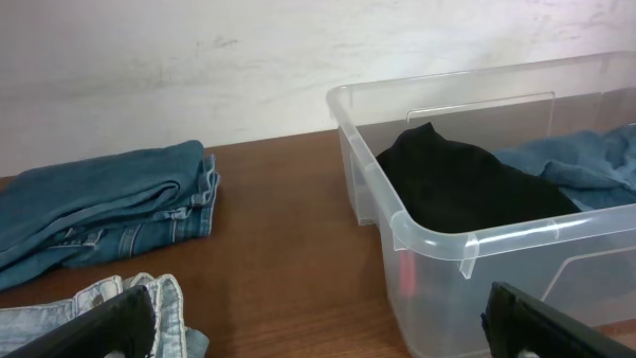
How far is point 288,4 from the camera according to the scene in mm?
527

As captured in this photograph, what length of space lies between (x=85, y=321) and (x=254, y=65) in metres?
0.54

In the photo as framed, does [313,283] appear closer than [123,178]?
Yes

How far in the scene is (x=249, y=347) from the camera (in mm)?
270

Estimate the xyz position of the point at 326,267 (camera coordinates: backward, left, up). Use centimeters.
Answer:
(-33.7, -0.8, -8.7)

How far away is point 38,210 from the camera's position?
0.39 meters

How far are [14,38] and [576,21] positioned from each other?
0.92m

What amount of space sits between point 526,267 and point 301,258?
214 millimetres

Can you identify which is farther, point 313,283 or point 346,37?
point 346,37

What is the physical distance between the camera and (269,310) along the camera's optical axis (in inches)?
11.80

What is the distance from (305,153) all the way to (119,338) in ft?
1.60

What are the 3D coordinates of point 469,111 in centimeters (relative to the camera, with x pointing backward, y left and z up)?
(-41.6, -18.5, 8.2)

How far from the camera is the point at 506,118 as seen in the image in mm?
428

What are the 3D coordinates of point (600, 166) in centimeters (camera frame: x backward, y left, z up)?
(-35.9, -30.2, 1.3)

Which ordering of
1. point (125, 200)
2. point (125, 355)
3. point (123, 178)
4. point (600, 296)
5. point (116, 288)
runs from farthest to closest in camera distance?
point (123, 178)
point (125, 200)
point (116, 288)
point (600, 296)
point (125, 355)

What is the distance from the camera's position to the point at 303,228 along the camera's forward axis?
0.39 metres

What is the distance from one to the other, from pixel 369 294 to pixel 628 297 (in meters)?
0.18

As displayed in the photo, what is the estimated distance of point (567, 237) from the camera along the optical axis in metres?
0.17

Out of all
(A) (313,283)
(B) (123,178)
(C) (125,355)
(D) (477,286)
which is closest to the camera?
(C) (125,355)

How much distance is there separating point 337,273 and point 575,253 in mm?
196

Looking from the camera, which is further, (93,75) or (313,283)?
(93,75)

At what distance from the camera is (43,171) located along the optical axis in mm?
498

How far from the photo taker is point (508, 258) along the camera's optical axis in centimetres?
17.9
